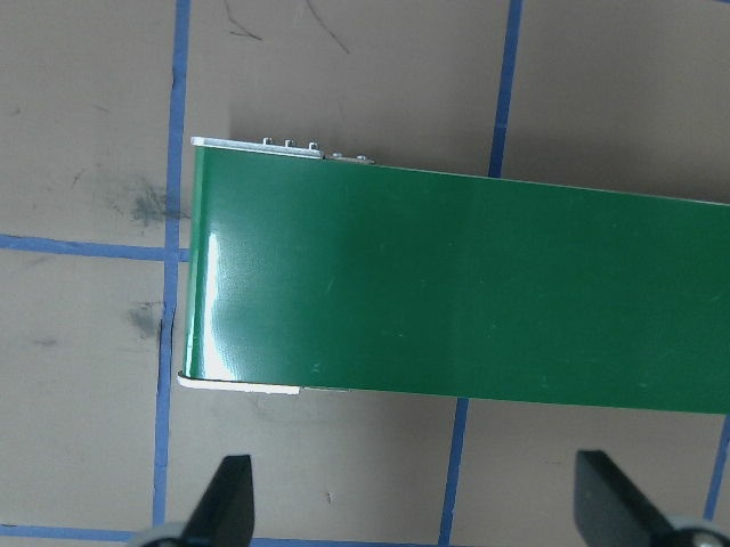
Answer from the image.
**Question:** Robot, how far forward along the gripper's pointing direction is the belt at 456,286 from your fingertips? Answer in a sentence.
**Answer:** The fingertips would come level with the belt at 456,286 after a forward move of 19.7cm.

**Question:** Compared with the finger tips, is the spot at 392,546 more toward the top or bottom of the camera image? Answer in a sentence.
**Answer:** The spot at 392,546 is closer to the bottom edge than the finger tips.

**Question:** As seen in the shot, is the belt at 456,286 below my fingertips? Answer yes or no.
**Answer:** No.

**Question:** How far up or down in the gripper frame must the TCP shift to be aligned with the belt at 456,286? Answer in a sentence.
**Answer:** The vertical component of the belt at 456,286's offset from the gripper axis, in the wrist image, is 2.9cm up.

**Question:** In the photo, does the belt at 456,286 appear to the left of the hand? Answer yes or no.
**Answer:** no

